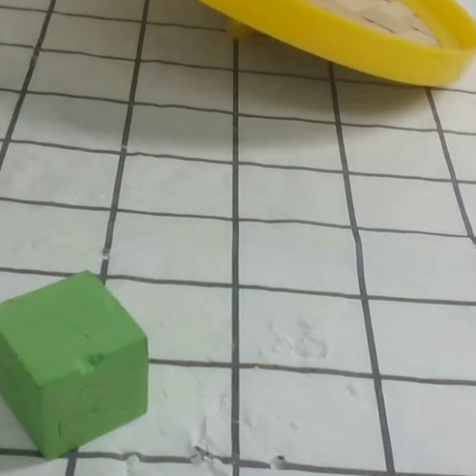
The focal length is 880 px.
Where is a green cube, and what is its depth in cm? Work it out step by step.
Position in the image: (67, 339)
Edges: (36, 290), (105, 432)
Span in the image = sqrt((105 - 36)**2 + (432 - 290)**2) = 158 px
True span ~ 4.6 cm
Depth = focal length * true span / span in the image = 880 * 4.6 / 158 = 25.6 cm
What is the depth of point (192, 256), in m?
0.326
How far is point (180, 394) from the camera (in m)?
0.277
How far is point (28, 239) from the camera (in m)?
0.325
